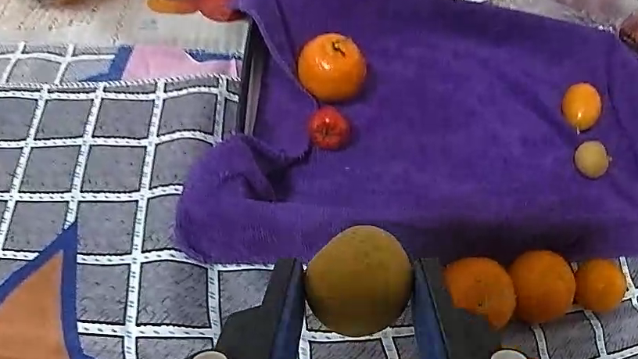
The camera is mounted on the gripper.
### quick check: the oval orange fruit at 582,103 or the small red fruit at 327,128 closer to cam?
The small red fruit.

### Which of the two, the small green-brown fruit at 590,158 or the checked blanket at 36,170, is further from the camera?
The small green-brown fruit.

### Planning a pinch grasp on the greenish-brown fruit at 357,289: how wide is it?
1.1 in.

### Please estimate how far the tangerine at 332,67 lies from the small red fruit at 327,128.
1.6 in.

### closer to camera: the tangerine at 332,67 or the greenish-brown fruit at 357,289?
The greenish-brown fruit.

